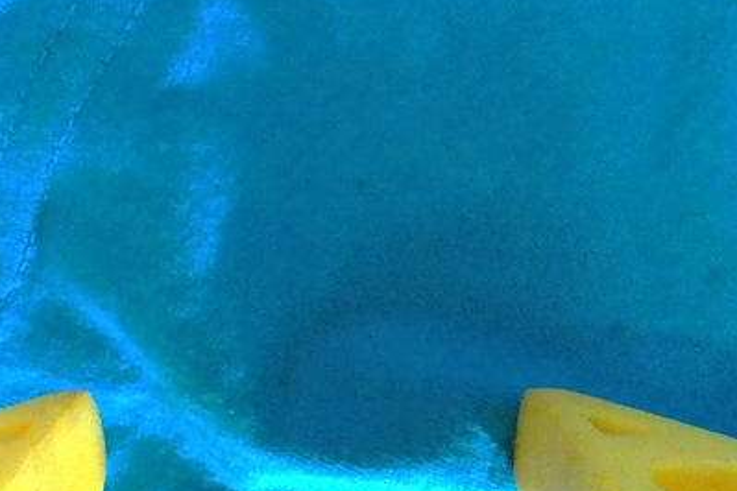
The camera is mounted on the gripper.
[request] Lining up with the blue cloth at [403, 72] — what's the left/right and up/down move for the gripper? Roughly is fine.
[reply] Jog 1 cm to the right and 4 cm up.
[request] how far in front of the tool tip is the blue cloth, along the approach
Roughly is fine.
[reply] About 2 cm.
